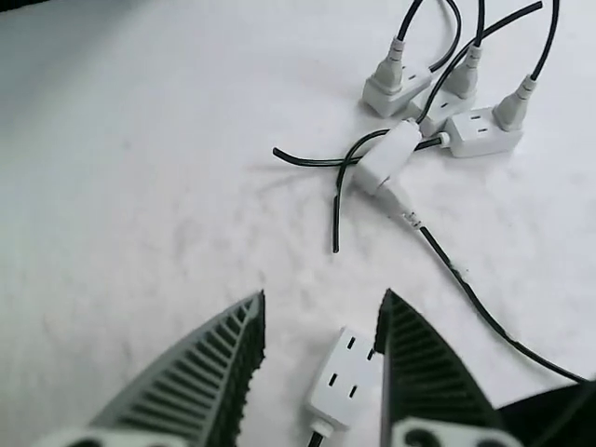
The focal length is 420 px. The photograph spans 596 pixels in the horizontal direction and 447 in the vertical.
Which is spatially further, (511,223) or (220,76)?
(220,76)

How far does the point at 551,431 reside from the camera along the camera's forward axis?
3.40 inches

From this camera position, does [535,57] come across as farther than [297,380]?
Yes

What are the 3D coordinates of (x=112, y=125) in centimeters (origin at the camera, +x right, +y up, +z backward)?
(-11.8, 6.2, -28.2)

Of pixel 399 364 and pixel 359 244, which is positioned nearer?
pixel 399 364

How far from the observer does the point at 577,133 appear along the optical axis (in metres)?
0.27

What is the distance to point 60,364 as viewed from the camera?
0.755 ft

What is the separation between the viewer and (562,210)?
0.25 m

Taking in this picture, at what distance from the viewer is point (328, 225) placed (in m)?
0.25

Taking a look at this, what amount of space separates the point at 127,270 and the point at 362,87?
19.0 centimetres

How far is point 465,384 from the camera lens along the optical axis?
0.283ft

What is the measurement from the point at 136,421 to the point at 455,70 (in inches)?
10.54

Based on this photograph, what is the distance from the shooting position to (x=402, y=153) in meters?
0.26

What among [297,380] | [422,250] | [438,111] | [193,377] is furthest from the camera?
[438,111]

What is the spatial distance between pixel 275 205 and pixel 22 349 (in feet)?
0.53

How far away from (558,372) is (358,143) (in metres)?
0.17

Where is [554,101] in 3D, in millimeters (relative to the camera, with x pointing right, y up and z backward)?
(174, 77, -280)

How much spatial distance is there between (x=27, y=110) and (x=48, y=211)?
0.263 feet

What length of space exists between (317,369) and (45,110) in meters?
0.24

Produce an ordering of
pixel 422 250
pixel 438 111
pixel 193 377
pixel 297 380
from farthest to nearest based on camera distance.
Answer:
1. pixel 438 111
2. pixel 422 250
3. pixel 297 380
4. pixel 193 377

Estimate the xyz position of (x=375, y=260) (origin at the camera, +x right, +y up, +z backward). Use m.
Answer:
(0.050, -0.024, -0.245)

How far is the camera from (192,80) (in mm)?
292

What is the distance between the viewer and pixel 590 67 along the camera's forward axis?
0.946ft
